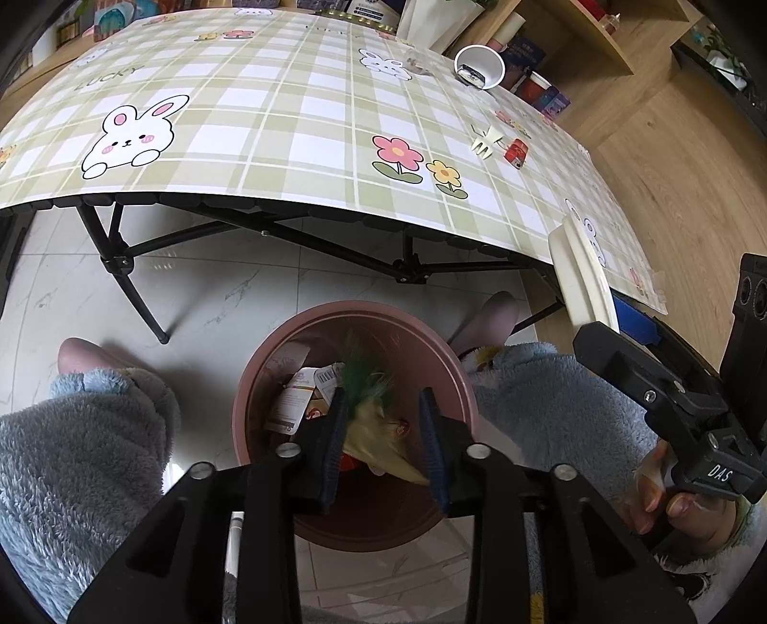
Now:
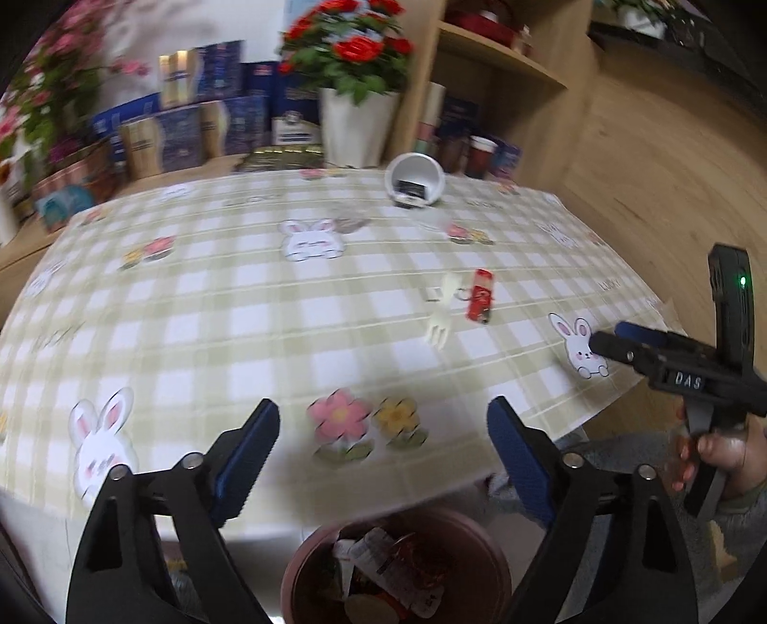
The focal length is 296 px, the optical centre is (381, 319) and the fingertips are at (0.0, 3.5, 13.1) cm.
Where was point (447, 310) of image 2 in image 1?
[490, 143]
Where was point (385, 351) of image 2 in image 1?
[439, 137]
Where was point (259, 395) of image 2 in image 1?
[329, 117]
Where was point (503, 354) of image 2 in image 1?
[529, 192]
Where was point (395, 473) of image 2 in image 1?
[439, 205]
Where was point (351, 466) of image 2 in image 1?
[402, 183]
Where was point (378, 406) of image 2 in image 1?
[430, 161]
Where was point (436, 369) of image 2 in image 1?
[478, 166]
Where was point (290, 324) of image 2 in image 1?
[364, 94]
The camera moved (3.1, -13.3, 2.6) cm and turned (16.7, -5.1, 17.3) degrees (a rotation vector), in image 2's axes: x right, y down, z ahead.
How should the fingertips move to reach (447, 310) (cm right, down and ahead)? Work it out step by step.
Match in image 1: (490, 143)
Lens distortion: too large to triangulate
Depth by eye: about 28.8 cm
Right of the camera: about 6.6 cm
Down from the camera: about -0.9 cm
From the fingertips = (right, down, depth) - fingertips = (6.6, -0.9, 28.8) - (0.0, 3.5, 13.1) = (6.6, -4.4, 15.7) cm
Between the fingers? no
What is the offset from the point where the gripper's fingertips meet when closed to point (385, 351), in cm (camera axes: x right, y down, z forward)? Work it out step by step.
Match in image 1: (439, 137)
Lens distortion: too large to triangulate
Depth by eye: about 24.2 cm
Right of the camera = (x - centre x) * depth / focal length = (385 - 381) * 24.2 / 296 = 0.3 cm
Down from the camera = (y - centre y) * depth / focal length = (351 - 319) * 24.2 / 296 = 2.6 cm
From the fingertips = (right, down, depth) - fingertips = (0.3, 2.6, 24.2) - (0.0, 3.5, 13.1) = (0.3, -0.9, 11.1) cm
Between the fingers? no
